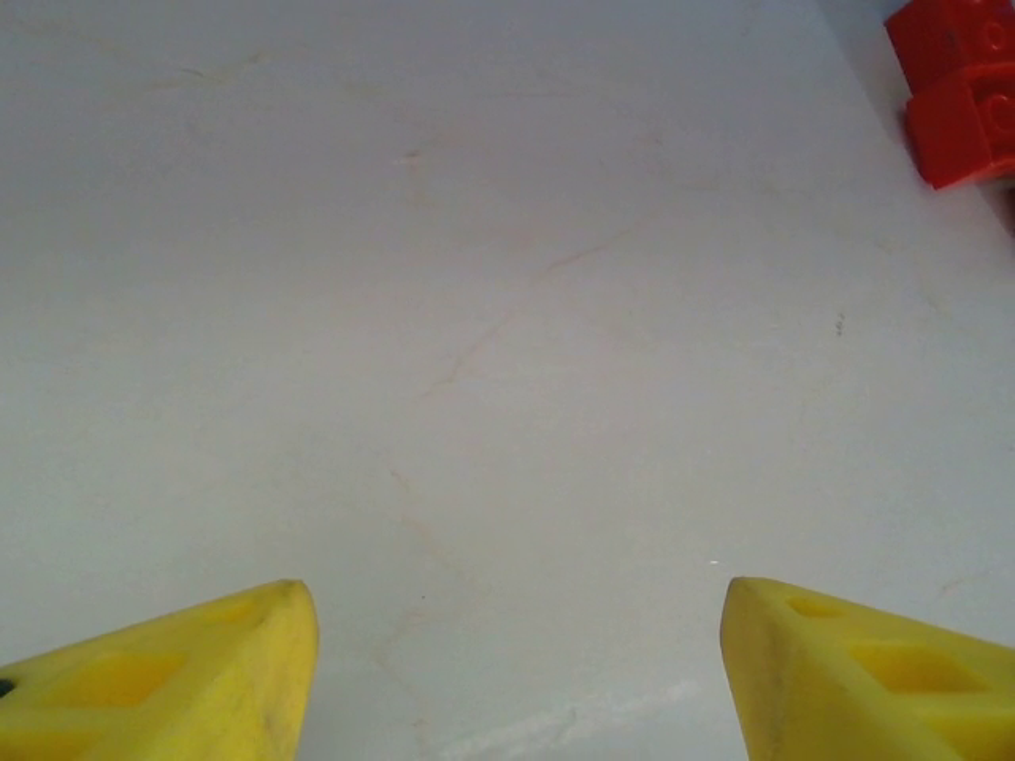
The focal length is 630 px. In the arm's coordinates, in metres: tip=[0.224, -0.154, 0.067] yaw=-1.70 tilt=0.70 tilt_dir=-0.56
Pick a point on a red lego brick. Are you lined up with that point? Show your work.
Red lego brick: at (960, 119)
Where the gripper would land if lowered vertically: (443, 571)
Gap right in the image ≈ 0.155 m
Gap up in the image ≈ 0.128 m
Image right, in the arm's axes = (cos(yaw), sin(yaw)) = (cos(-1.70), sin(-1.70)) = (-0.129, -0.992)
Image up, in the arm's axes = (-sin(yaw), cos(yaw)) = (0.992, -0.129)
Move = gap right * image right + gap up * image up = 0.155 * (-0.129, -0.992) + 0.128 * (0.992, -0.129) = (0.107, -0.170) m
Goal = tip + move = (0.224, -0.154) + (0.107, -0.170) = (0.331, -0.324) m
Length of the move = sqrt(0.107^2 + (-0.170)^2) = 0.201 m
Lined up (within 0.02 m)? 0.201 >= 0.02, so no
